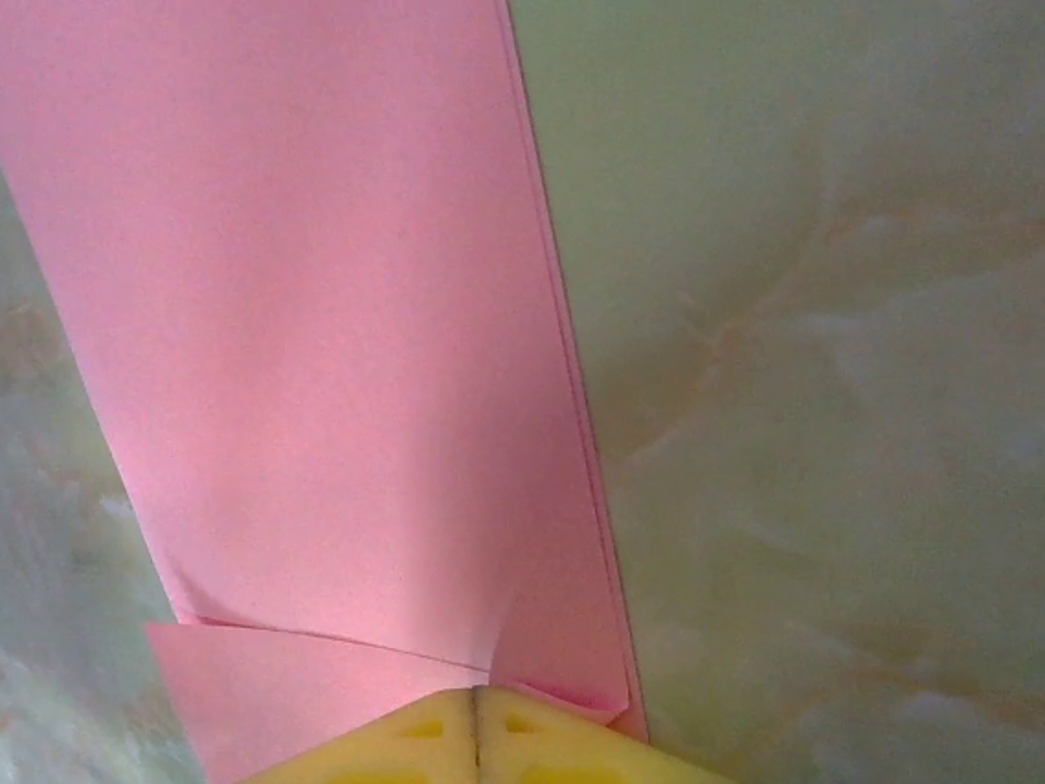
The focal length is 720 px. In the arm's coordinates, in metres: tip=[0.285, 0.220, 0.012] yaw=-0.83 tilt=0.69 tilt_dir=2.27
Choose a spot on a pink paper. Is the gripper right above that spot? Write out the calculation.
Pink paper: at (280, 197)
Where the gripper would land: (485, 712)
Offset right in the image ~ -0.027 m
Offset up in the image ~ 0.064 m
Image right, in the arm's axes = (cos(yaw), sin(yaw)) = (cos(-0.83), sin(-0.83)) = (0.675, -0.738)
Image up, in the arm's axes = (-sin(yaw), cos(yaw)) = (0.738, 0.675)
Move = offset right * image right + offset up * image up = -0.027 * (0.675, -0.738) + 0.064 * (0.738, 0.675) = (0.029, 0.063) m
Goal = tip + move = (0.285, 0.220) + (0.029, 0.063) = (0.314, 0.283) m
Distance to move = sqrt(0.029**2 + 0.063**2) = 0.069 m
Lined up (within 0.02 m)? 0.069 >= 0.02, so no
